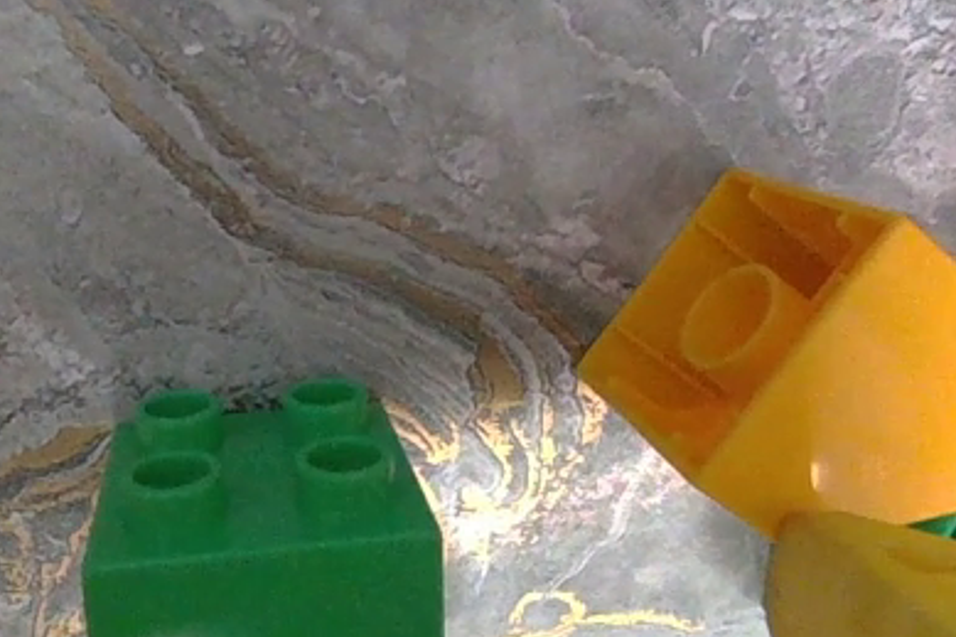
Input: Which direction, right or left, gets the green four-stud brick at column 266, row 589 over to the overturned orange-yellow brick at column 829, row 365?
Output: right
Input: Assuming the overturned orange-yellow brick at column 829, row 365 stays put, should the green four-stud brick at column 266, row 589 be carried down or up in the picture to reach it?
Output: up
